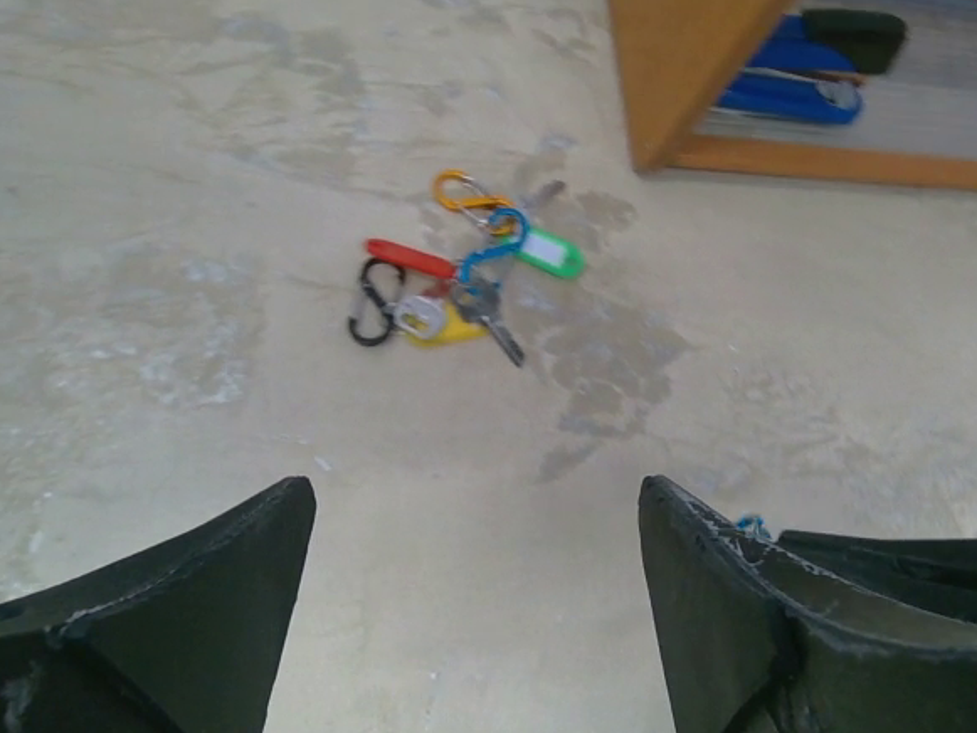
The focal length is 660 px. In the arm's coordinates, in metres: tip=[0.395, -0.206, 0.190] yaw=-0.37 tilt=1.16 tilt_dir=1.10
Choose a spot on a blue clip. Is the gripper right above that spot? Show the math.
Blue clip: at (500, 216)
Going straight down, the gripper lands at: (409, 547)
Offset right in the picture ≈ 0.040 m
Offset up in the picture ≈ 0.172 m
Picture right, in the arm's axes = (cos(yaw), sin(yaw)) = (cos(-0.37), sin(-0.37)) = (0.932, -0.362)
Picture up, in the arm's axes = (-sin(yaw), cos(yaw)) = (0.362, 0.932)
Move = offset right × picture right + offset up × picture up = 0.040 × (0.932, -0.362) + 0.172 × (0.362, 0.932) = (0.100, 0.146) m
New position = tip + move = (0.395, -0.206) + (0.100, 0.146) = (0.495, -0.060) m
Length of the move = √(0.100² + 0.146²) = 0.177 m
Lined up (within 0.02 m)? 0.177 ≥ 0.02, so no
